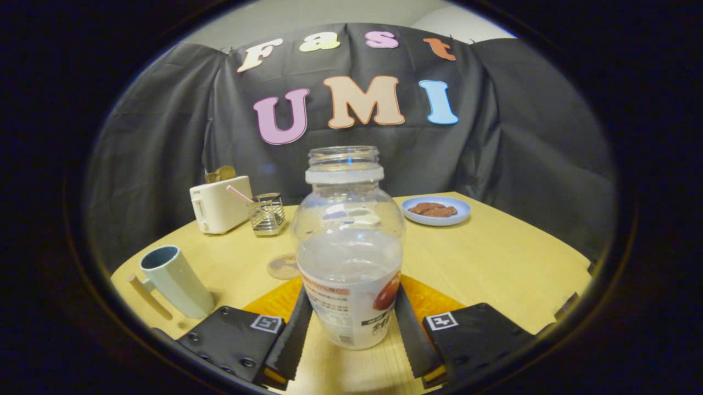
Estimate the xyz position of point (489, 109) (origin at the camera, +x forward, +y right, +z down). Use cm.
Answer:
(59.2, 67.9, -55.2)

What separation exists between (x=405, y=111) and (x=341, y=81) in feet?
1.09

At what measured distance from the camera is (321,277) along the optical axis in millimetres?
84

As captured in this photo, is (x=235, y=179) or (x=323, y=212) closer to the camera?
(x=323, y=212)

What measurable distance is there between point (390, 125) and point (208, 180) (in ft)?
2.38

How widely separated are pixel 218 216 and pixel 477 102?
1167 millimetres

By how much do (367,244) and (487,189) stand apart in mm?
888

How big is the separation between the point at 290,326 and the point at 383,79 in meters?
0.92

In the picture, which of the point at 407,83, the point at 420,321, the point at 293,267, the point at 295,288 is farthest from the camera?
the point at 407,83

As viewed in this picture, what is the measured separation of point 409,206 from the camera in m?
0.49

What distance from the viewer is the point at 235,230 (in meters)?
0.42

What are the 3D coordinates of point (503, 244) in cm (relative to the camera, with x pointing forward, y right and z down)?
(23.7, 26.7, 8.3)

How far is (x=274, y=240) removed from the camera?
35.2 cm

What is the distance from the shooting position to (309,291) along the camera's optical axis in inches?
3.75

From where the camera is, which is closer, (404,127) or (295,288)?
(295,288)

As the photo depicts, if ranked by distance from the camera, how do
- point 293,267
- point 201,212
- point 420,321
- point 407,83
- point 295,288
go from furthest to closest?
point 407,83, point 201,212, point 293,267, point 295,288, point 420,321

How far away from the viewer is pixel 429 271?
0.22m

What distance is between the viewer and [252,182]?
796 mm

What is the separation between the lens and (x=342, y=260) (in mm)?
84

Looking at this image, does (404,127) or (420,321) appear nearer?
(420,321)

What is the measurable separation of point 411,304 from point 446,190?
74.8cm

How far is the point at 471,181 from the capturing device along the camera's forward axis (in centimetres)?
70.7

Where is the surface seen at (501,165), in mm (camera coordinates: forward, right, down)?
(670, 734, -227)
